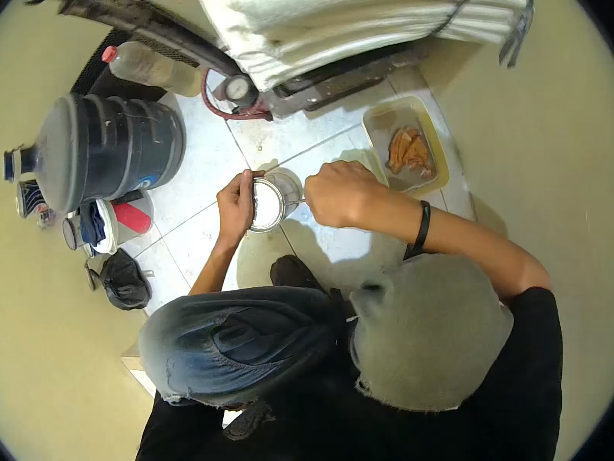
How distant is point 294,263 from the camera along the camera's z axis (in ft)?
1.919

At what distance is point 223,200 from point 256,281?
32.3 centimetres

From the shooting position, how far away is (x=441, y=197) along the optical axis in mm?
505

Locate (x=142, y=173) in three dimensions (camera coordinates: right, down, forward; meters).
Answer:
(-0.398, -0.139, 0.459)

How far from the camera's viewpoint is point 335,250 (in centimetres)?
58.3

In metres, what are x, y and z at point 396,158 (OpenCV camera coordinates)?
(0.188, -0.148, 0.449)

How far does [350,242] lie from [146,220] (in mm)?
636

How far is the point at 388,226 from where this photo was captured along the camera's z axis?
242mm

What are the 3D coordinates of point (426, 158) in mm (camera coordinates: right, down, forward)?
(254, -149, 436)

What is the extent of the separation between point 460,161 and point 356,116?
0.273 m

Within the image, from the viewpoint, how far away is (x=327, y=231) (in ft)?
1.873

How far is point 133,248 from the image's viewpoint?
2.426 ft

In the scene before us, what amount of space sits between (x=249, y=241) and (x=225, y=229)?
196 millimetres

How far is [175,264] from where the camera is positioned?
0.703 m

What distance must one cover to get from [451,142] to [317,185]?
39.1 centimetres

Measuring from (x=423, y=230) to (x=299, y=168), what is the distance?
0.368 m

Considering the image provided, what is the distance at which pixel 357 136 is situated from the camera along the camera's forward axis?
494mm

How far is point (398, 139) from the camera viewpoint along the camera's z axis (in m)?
0.437
